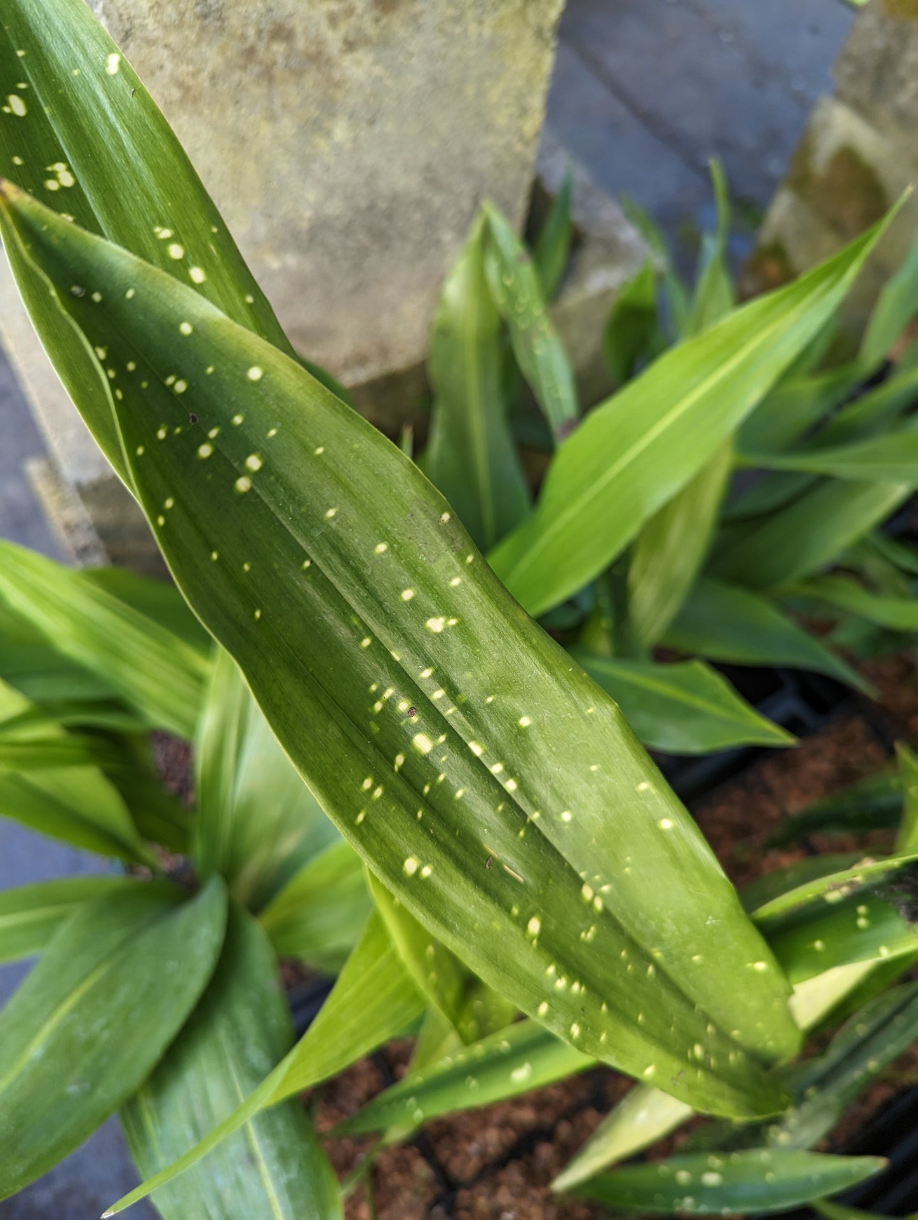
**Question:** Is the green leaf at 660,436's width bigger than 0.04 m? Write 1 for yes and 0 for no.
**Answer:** 1

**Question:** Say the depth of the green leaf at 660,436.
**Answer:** 0.491 m

